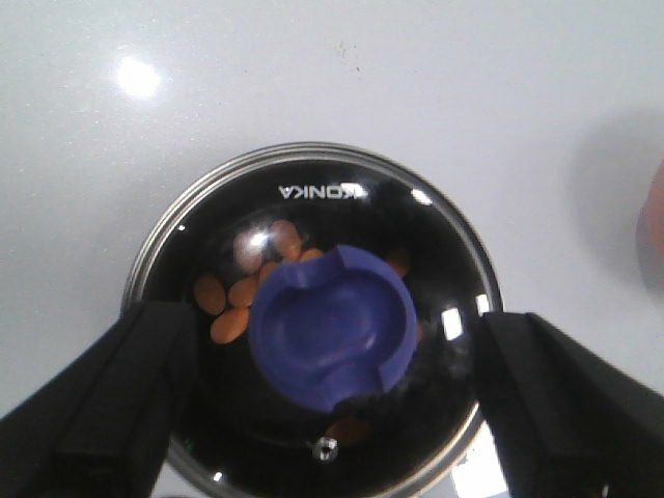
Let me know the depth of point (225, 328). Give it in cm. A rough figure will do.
29 cm.
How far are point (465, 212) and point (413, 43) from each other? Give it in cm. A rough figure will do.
12 cm.
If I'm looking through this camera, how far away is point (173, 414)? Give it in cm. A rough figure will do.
9 cm.
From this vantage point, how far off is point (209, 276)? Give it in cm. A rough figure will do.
30 cm.
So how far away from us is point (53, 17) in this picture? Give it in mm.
324 mm.
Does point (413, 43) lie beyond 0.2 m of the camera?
Yes.
